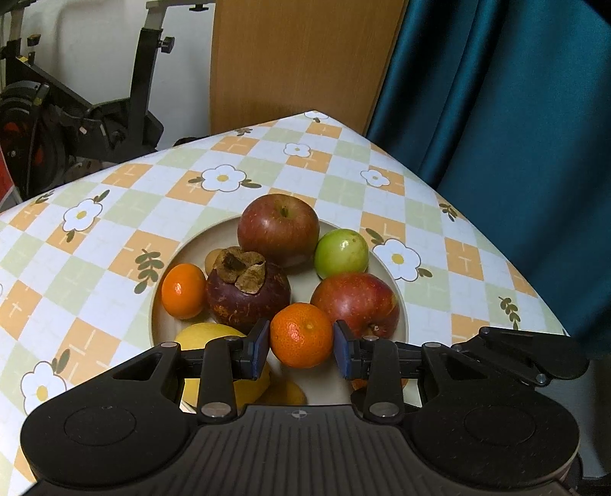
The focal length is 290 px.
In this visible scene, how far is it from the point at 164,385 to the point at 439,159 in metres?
0.525

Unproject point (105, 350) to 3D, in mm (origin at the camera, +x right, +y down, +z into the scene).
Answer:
(-149, 72, 176)

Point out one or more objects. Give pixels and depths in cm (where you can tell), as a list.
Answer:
- cream round plate (175,252)
- checked floral counter (114,236): 24.3 cm
- small round orange mandarin (301,335): 13.9 cm

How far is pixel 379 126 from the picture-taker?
1.686 feet

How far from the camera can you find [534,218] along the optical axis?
29.4 centimetres

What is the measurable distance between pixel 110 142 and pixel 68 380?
0.842 meters

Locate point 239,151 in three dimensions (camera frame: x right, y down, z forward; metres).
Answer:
(-0.080, -0.142, 0.359)

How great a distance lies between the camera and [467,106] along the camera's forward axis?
1.174ft

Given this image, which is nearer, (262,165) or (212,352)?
(212,352)

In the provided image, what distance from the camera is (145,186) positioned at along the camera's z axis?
0.293 m

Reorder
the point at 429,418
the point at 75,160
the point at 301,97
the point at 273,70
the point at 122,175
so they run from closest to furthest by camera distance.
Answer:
1. the point at 429,418
2. the point at 122,175
3. the point at 273,70
4. the point at 301,97
5. the point at 75,160

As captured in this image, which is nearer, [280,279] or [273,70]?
[280,279]

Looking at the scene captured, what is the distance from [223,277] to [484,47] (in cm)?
47.6

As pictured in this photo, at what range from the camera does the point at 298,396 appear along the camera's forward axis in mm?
165

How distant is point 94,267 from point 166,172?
15.2cm

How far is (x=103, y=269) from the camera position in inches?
8.58

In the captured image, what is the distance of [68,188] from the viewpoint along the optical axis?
0.902ft

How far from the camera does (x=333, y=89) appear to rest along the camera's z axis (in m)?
0.449
